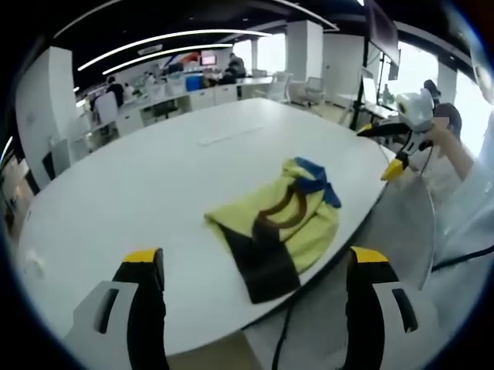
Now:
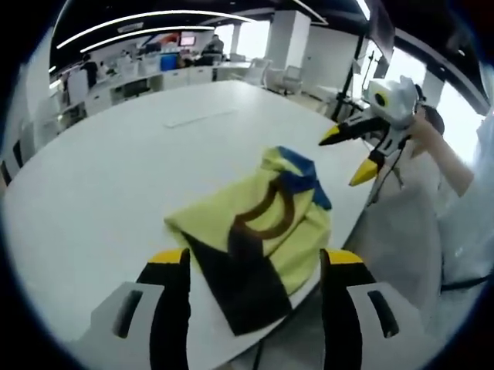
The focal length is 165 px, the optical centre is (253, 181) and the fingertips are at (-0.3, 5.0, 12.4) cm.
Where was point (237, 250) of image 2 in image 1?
[259, 237]
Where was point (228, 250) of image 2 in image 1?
[253, 236]
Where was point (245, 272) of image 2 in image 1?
[265, 252]
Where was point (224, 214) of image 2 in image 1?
[250, 210]
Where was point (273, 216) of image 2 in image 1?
[290, 211]
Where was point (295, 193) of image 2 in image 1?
[307, 193]
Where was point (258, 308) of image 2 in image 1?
[273, 282]
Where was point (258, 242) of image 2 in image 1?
[276, 231]
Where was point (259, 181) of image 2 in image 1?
[280, 185]
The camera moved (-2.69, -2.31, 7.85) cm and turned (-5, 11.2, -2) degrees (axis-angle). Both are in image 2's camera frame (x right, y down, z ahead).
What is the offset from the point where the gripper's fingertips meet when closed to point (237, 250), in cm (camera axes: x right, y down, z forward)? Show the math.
In image 1: (259, 237)
Lens distortion: too large to triangulate
Depth ≈ 21.1 cm
Right of the camera ≈ -2.2 cm
Down from the camera ≈ 9.5 cm
From the fingertips = (right, down, depth) - fingertips = (-2.2, 9.5, 21.1) - (-0.3, 5.0, 12.4) = (-1.9, 4.5, 8.7) cm
Between the fingers? no
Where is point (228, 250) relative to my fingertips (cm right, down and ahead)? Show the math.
In image 1: (253, 236)
Lens distortion: too large to triangulate
Depth ≈ 21.1 cm
Right of the camera ≈ -3.4 cm
Down from the camera ≈ 9.4 cm
From the fingertips = (right, down, depth) - fingertips = (-3.4, 9.4, 21.1) - (-0.3, 5.0, 12.4) = (-3.1, 4.4, 8.7) cm
Between the fingers? no
